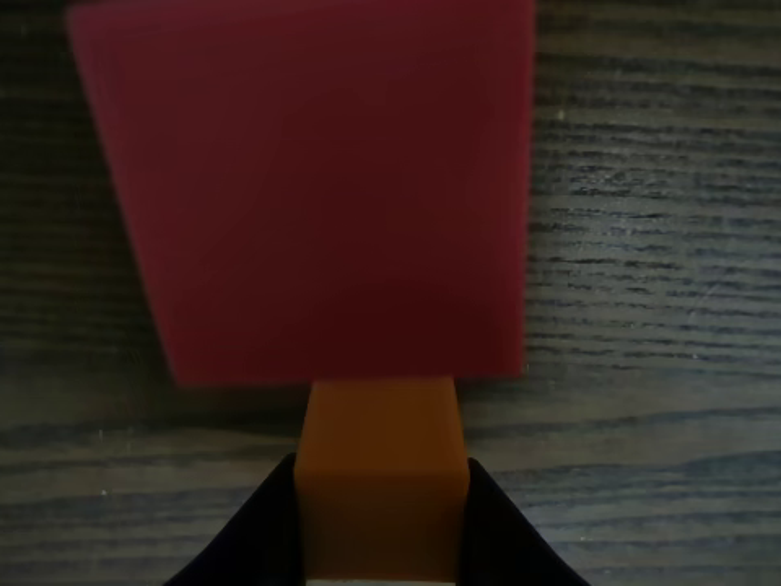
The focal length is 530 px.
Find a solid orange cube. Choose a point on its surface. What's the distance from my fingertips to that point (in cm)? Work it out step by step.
Where the fingertips would meet: at (375, 489), depth ≈ 9.6 cm
Solid orange cube: at (379, 464), depth ≈ 7.9 cm
Ahead = object depth - fingertip depth = 7.9 - 9.6 = -1.7 cm
Right of the fingertips ≈ 0.1 cm
Down from the fingertips ≈ -1.0 cm
Total distance = √(ahead² + right² + down²) = √((-1.7)² + 0.1² + (-1.0)²) = 2.0 cm
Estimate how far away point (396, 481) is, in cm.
7.8
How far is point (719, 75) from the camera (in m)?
0.08
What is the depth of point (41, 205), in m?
0.09
